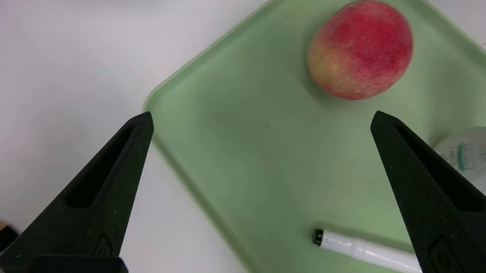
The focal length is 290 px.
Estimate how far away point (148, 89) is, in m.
0.270
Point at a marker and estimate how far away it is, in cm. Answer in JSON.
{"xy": [372, 252], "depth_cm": 21.2}
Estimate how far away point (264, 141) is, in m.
0.249
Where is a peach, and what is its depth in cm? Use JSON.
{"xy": [360, 51], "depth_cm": 18.9}
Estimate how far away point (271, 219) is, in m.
0.236
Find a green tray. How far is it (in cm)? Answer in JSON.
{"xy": [264, 142], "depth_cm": 24.9}
